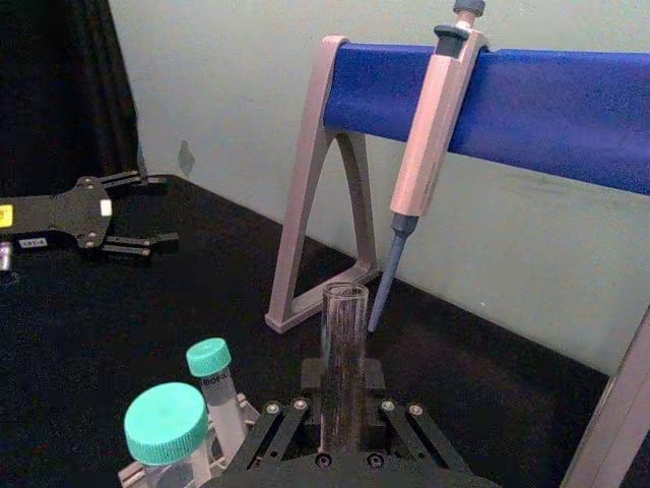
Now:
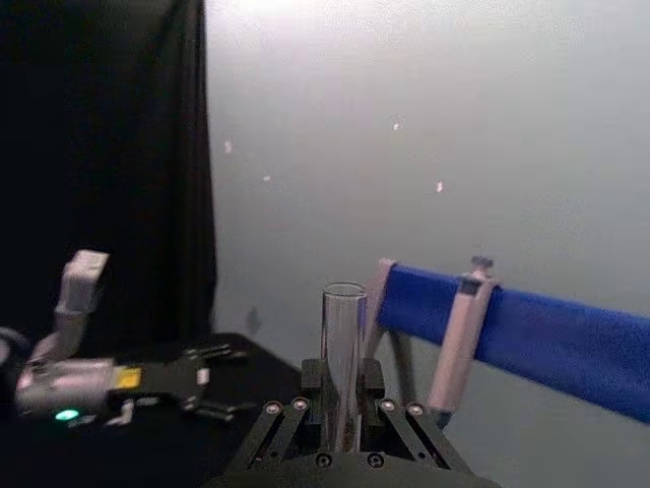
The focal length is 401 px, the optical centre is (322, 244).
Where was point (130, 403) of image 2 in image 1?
[6, 246]
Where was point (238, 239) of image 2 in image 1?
[150, 56]
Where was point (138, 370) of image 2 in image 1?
[9, 207]
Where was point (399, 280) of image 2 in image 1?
[350, 61]
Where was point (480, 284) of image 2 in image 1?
[465, 38]
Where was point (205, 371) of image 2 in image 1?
[107, 202]
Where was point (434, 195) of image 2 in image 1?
out of view
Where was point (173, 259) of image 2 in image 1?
[73, 90]
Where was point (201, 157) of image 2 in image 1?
out of view
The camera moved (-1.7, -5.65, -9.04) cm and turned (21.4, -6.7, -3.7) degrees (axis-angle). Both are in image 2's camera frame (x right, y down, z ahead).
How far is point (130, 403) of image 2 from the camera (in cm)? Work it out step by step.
Same point in image 1: (6, 246)
Lens distortion: small
Without the rotation = (6, 246) rotated by (-21.4, 6.7, 3.7) degrees = (55, 377)
Parallax in x = 55 − 130 = -75 px
Pixels from centre = 55 − 322 = -267 px
Depth = (focal length × move right − pixels from centre × move ahead) / parallax = (401 × (-1.7) − (-267) × (-9.04)) / (-75) = (-681.7 − 2413.68) / (-75) = -3095.38 / (-75) = 41.3 cm
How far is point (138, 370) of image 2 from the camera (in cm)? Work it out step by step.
Same point in image 1: (9, 207)
Lens distortion: small
Without the rotation = (9, 207) rotated by (-21.4, 6.7, 3.7) degrees = (70, 339)
Parallax in x = 70 − 138 = -68 px
Pixels from centre = 70 − 322 = -252 px
Depth = (focal length × move right − pixels from centre × move ahead) / parallax = (401 × (-1.7) − (-252) × (-9.04)) / (-68) = (-681.7 − 2278.08) / (-68) = -2959.78 / (-68) = 43.5 cm
